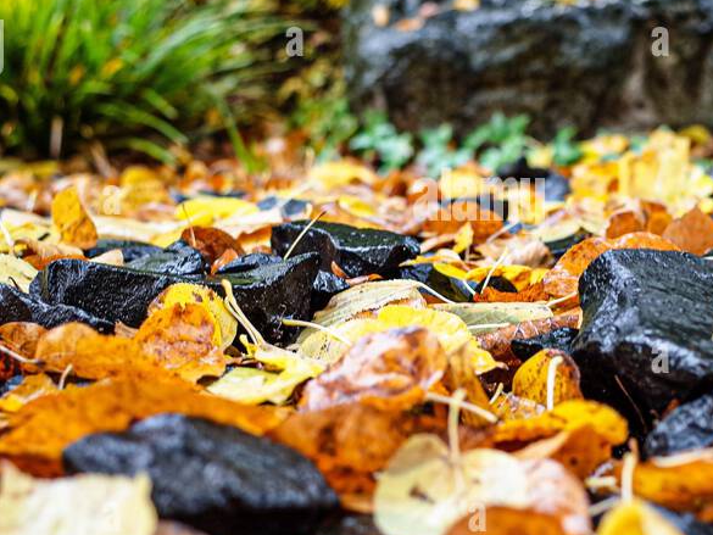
pixel [284, 5] camera depth ... 57.3 in.
proximity winner pixel [129, 497] vs the wet dark stone near [599, 50] ... Pixel [129, 497].
extra camera distance the small green plant near [462, 149] compared to pixel [299, 501] ... 29.6 in.
pixel [524, 73] z distance from camera ... 42.4 in.
